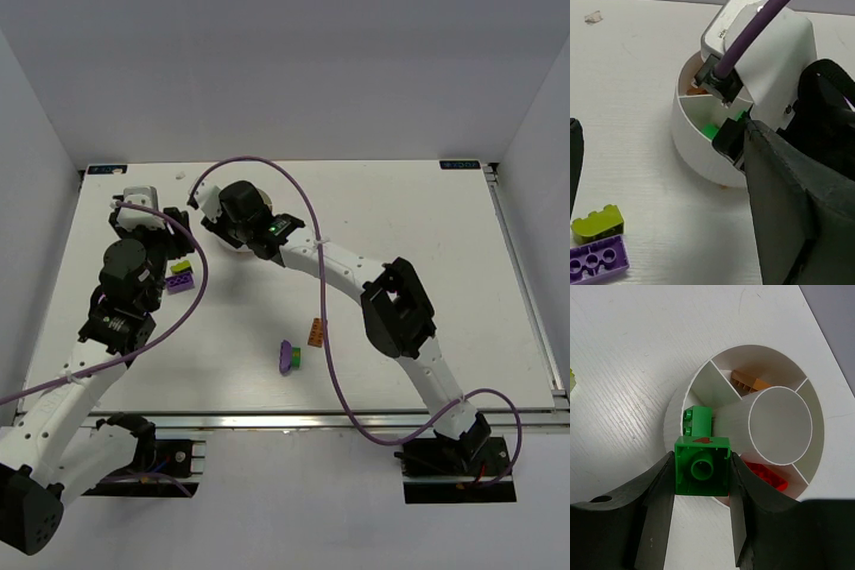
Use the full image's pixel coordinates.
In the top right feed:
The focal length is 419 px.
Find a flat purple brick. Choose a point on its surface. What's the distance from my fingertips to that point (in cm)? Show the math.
Where the fingertips would meet: pixel (661, 128), depth ≈ 14.9 cm
Flat purple brick: pixel (593, 262), depth ≈ 39.1 cm
Forward = object depth - fingertip depth = 39.1 - 14.9 = 24.2 cm
Right of the fingertips ≈ -7.3 cm
Down from the fingertips ≈ 15.3 cm
Straight-line distance = sqrt(forward^2 + right^2 + down^2) = sqrt(24.2^2 + (-7.3)^2 + 15.3^2) = 29.5 cm
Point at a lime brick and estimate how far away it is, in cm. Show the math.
Position in the image: (598, 221)
Opposite edges: (593, 210), (601, 238)
Apparent span = sqrt((601 - 593)^2 + (238 - 210)^2) = 29 px
Real span ≈ 2.7 cm
Depth = focal length * real span / apparent span = 419 * 2.7 / 29 = 39.0 cm
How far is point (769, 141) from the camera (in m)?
0.12
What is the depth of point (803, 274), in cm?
7.9
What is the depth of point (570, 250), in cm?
38.4
